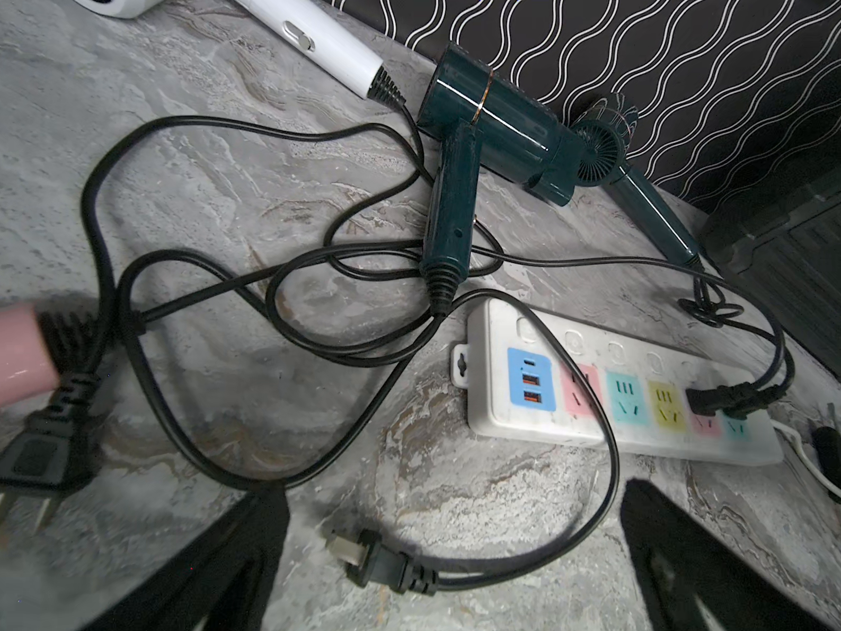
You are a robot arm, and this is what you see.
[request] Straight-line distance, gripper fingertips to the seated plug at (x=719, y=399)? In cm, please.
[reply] 27.9 cm.
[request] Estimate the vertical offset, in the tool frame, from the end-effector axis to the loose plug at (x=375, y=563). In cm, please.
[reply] 7.1 cm down.
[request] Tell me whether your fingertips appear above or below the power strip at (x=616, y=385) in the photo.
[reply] Below.
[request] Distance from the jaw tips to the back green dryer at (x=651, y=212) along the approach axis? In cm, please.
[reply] 33.2 cm.
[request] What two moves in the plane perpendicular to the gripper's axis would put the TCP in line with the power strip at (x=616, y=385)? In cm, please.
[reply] 11.4 cm to the right, 7.8 cm down.
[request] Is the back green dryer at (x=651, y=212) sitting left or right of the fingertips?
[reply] Right.
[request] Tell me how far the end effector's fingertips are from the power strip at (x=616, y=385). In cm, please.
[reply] 19.6 cm.
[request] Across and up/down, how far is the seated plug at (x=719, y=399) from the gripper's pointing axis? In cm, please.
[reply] 20.7 cm to the right, 10.3 cm down.
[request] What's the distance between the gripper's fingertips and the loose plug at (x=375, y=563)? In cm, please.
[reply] 8.2 cm.
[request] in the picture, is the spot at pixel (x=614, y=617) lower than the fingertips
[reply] Yes.
